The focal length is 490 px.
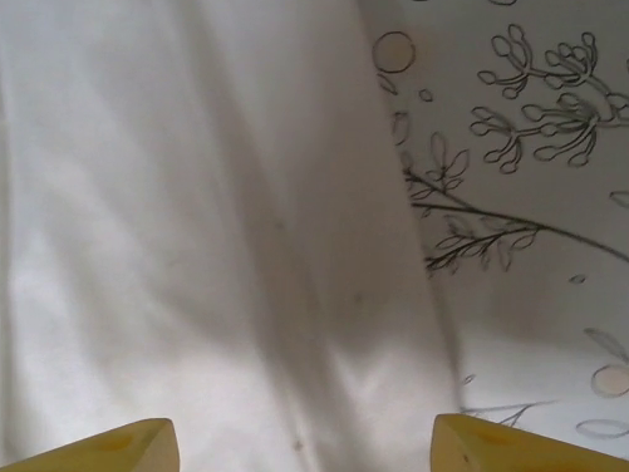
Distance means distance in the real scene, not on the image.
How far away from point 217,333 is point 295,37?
0.251ft

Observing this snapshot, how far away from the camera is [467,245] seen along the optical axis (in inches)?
4.47

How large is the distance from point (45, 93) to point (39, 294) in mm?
57

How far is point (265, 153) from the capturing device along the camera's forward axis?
119 mm

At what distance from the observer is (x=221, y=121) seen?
0.120 metres

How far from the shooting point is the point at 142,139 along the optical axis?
0.411 feet

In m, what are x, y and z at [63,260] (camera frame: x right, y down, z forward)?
(-0.071, 0.007, 0.136)

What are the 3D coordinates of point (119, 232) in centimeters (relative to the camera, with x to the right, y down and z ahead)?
(-5.3, -0.1, 13.0)

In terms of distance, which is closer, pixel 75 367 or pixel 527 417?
pixel 527 417

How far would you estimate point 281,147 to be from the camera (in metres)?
0.118

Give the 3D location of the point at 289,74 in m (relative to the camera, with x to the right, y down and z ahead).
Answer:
(-0.006, -0.037, 0.115)

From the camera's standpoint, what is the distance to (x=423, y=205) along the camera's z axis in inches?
4.49

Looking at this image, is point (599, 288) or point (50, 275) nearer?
point (599, 288)

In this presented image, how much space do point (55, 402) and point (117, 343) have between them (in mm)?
33

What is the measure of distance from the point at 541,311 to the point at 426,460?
0.157 feet

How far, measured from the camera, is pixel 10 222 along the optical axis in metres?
0.139

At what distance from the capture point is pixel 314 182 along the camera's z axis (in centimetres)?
11.8

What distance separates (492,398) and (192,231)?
0.086 metres

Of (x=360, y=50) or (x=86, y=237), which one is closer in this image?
(x=360, y=50)

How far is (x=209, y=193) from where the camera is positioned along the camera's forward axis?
124 millimetres

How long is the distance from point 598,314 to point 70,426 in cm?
15.1
